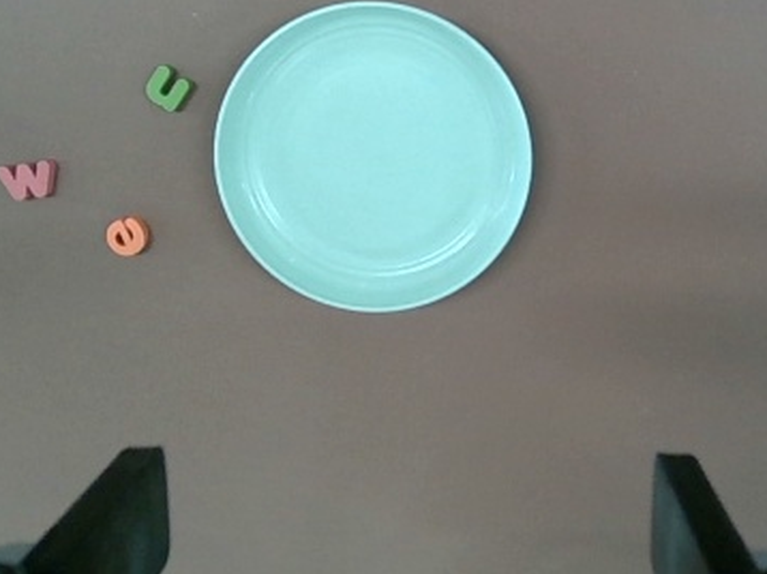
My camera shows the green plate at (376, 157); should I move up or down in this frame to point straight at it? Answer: up
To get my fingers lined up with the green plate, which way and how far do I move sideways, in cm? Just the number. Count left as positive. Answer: 4.8
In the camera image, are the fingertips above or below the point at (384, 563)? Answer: above
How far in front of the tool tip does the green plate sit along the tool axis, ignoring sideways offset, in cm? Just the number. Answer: 38.2
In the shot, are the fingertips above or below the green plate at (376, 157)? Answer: below
